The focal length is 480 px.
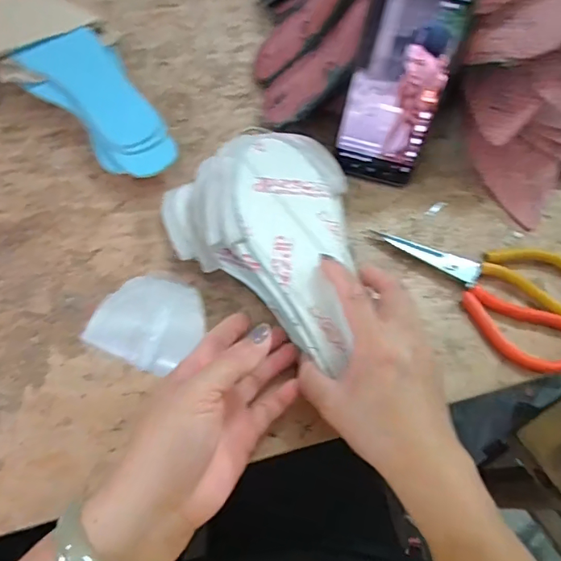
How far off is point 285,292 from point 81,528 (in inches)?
7.50

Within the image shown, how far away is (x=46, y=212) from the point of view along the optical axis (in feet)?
1.408

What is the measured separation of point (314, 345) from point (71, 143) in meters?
0.314

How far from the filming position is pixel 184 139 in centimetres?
47.2

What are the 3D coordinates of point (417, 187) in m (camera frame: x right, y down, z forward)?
(0.131, -0.089, 0.462)

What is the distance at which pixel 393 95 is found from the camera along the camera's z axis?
16.00 inches

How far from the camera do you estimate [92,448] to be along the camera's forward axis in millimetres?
346

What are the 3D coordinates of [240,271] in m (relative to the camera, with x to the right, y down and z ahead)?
(-0.032, -0.007, 0.391)

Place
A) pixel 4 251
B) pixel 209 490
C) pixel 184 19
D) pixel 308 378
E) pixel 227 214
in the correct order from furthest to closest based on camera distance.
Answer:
pixel 184 19 > pixel 4 251 > pixel 227 214 > pixel 308 378 > pixel 209 490

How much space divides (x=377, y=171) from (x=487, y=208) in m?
0.107

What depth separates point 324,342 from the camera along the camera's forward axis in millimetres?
344

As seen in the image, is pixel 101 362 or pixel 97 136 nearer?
pixel 101 362

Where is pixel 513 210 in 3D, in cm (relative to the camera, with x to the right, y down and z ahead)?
(21.5, -6.4, 44.6)

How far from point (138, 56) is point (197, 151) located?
0.146 metres

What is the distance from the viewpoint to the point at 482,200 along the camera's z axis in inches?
17.79

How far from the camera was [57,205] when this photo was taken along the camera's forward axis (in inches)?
17.08

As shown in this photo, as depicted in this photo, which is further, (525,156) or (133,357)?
(525,156)

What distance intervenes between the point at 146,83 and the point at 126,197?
0.147 metres

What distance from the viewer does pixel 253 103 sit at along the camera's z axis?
0.496 meters

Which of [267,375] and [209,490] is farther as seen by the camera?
[267,375]

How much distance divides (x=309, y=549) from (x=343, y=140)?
0.368 meters

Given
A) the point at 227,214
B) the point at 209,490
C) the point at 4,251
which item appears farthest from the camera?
the point at 4,251

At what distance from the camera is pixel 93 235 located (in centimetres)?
42.0
